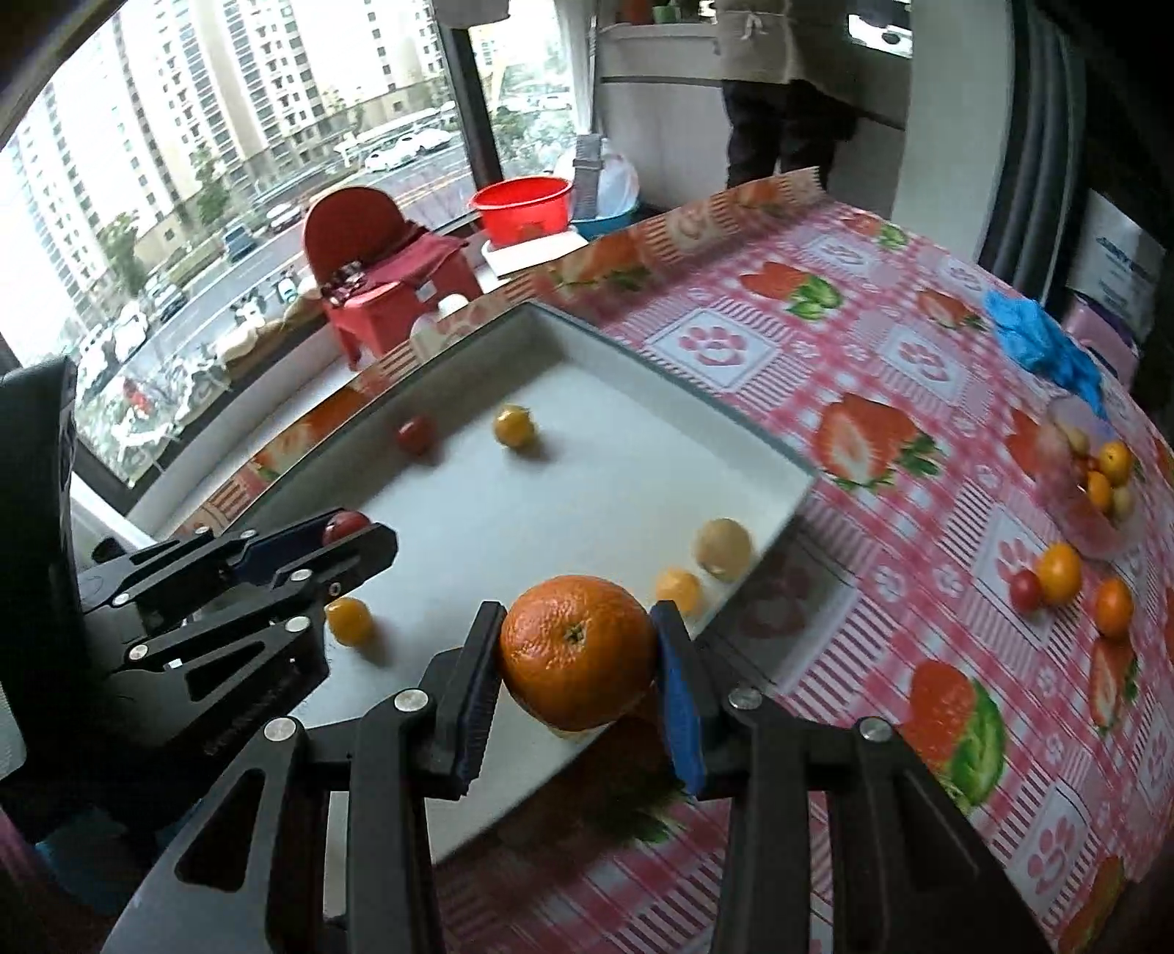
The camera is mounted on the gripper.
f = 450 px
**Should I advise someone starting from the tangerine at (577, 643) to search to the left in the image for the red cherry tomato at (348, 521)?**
yes

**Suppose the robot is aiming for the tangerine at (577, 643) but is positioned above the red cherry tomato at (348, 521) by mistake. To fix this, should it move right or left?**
right

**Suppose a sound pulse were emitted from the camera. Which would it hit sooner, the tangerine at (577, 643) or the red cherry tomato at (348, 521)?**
the tangerine

